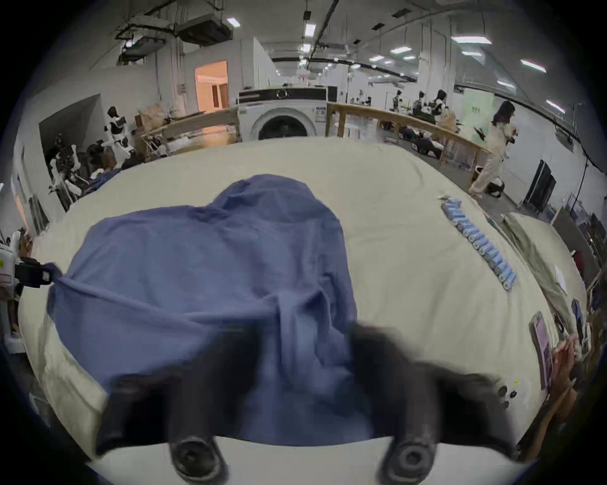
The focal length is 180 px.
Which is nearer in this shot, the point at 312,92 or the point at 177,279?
the point at 177,279

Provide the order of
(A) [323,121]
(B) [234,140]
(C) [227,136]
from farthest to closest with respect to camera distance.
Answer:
1. (C) [227,136]
2. (B) [234,140]
3. (A) [323,121]

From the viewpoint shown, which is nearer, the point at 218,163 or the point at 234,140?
the point at 218,163

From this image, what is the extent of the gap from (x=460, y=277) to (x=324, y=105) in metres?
1.207

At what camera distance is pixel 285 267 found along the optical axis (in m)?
0.201

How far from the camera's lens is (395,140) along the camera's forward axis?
353.5 centimetres

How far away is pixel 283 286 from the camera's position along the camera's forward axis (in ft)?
0.606

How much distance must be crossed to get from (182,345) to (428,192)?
578 millimetres

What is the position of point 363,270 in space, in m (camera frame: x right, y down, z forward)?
(0.077, 0.035, 0.222)

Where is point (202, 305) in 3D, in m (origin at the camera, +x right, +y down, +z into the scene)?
(-0.111, 0.069, 0.170)

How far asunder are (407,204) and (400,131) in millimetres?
5187

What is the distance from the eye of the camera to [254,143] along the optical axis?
26.71 inches

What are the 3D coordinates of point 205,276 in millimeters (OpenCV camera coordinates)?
(-119, 41, 197)

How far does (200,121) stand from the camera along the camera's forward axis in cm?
101.0

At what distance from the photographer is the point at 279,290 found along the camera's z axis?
182 millimetres

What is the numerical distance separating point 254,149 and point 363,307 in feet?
2.123

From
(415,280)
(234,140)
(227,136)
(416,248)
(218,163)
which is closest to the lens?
(415,280)

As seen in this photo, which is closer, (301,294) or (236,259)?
(301,294)

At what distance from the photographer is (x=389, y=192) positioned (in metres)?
0.376

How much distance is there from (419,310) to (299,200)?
0.774 ft

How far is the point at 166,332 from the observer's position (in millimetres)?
142

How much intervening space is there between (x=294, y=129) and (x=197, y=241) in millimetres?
1158

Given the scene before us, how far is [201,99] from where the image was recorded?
4005mm
